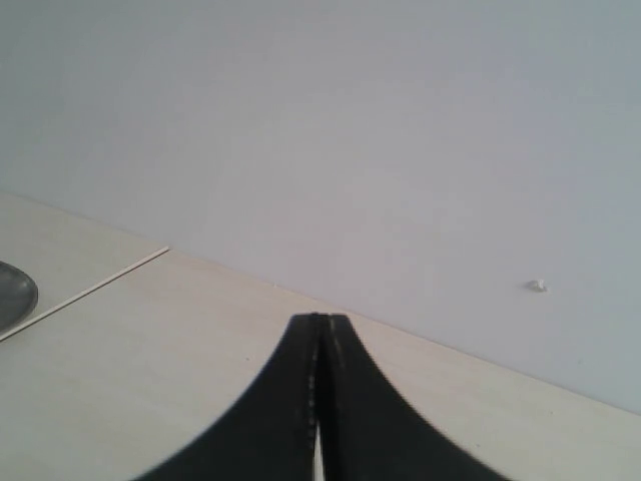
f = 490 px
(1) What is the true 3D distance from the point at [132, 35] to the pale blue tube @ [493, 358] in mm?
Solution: not in view
(2) What depth does the camera see the point at [595, 95] at in mm?
Solution: 543 mm
(3) Where along the depth axis is the wall @ [402, 150], counting from the camera in mm?
Solution: 616 mm
